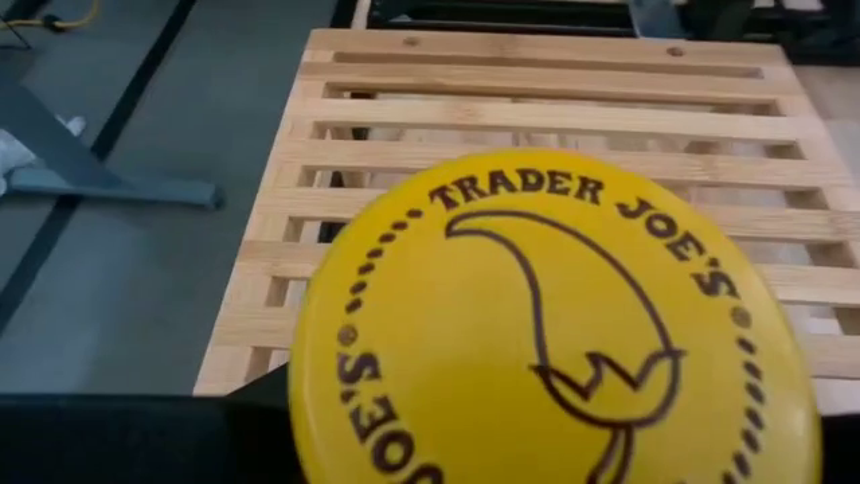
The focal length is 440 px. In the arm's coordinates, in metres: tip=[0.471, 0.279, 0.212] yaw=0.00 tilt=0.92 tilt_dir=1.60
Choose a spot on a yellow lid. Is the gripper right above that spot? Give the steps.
Yellow lid: at (551, 330)
Where the gripper would land: (471, 374)
Gap right in the image ≈ 0.008 m
Gap up in the image ≈ -0.021 m (measured parallel to the ground, though from here the point appears above the landing spot)
Image right, in the arm's axes = (cos(yaw), sin(yaw)) = (cos(0.00), sin(0.00)) = (1.000, 0.000)
Image up, in the arm's axes = (-sin(yaw), cos(yaw)) = (0.000, 1.000)
Move = gap right * image right + gap up * image up = 0.008 * (1.000, 0.000) + (-0.021) * (0.000, 1.000) = (0.008, -0.021) m
New position = tip + move = (0.471, 0.279) + (0.008, -0.021) = (0.479, 0.258) m
Length of the move = sqrt(0.008^2 + (-0.021)^2) = 0.022 m
Lined up (within 0.02 m)? 0.022 >= 0.02, so no
